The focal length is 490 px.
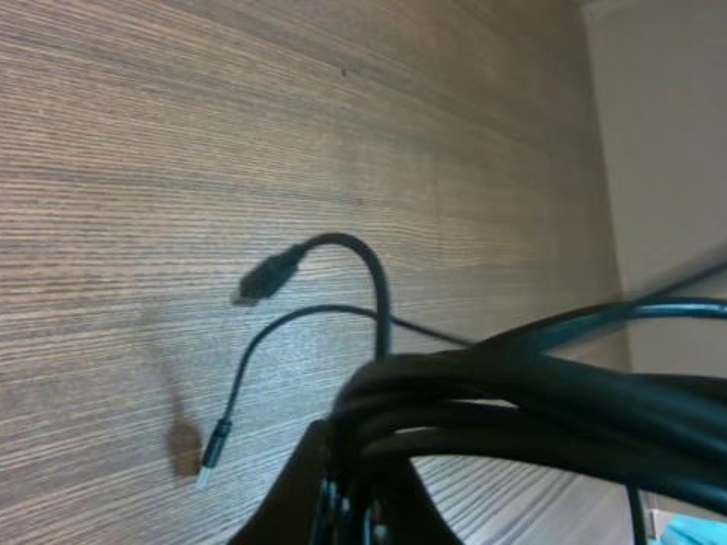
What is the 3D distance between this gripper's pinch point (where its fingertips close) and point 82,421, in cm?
16.9

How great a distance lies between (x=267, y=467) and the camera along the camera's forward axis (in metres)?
0.275

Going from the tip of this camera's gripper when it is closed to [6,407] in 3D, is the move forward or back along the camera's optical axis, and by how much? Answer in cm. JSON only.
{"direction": "forward", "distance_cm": 9.5}

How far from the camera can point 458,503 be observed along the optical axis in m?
0.401

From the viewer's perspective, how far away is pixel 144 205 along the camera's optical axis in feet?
0.789

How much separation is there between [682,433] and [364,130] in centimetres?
33.1

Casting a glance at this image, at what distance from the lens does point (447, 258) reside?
42.8 centimetres

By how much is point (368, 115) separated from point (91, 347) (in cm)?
25.1

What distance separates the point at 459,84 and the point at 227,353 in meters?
0.350

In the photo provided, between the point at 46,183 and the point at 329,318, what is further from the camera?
the point at 329,318

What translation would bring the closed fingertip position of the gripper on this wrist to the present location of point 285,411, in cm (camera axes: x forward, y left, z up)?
(19.3, 4.3, -4.8)

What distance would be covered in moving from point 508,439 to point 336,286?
0.261 m

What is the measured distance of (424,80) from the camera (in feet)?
1.416

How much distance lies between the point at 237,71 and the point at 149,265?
0.426ft

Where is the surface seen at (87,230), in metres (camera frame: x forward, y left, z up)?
(0.219, 0.126, 0.019)

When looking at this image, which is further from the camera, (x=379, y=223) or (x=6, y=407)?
(x=379, y=223)

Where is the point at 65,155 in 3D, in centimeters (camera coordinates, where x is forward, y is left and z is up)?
(21.7, 13.4, 5.3)

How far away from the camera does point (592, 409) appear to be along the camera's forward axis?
0.217 feet

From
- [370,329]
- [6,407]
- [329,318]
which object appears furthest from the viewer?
[370,329]

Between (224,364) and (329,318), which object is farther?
(329,318)

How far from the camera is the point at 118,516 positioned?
0.708 feet

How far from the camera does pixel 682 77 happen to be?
704mm

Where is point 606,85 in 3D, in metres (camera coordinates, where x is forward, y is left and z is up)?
(0.769, -0.379, 0.292)

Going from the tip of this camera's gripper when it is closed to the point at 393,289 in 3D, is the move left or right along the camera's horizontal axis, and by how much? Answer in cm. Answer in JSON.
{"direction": "right", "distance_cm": 2.5}

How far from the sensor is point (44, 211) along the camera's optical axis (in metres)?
0.208

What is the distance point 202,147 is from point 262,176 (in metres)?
0.041

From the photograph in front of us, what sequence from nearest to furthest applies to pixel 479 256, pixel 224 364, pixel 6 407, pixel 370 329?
pixel 6 407 → pixel 224 364 → pixel 370 329 → pixel 479 256
